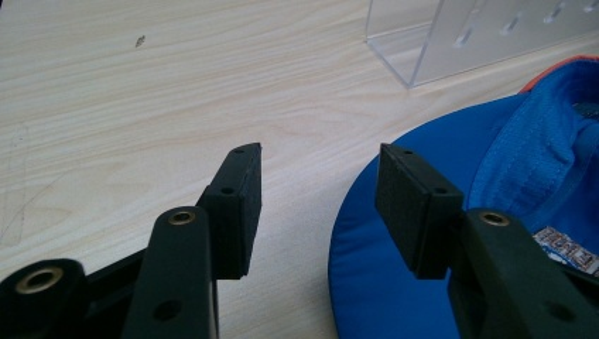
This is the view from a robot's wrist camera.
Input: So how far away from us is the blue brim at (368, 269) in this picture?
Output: 5.1in
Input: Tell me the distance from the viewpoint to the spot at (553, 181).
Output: 5.3in
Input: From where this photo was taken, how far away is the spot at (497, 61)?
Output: 9.3in
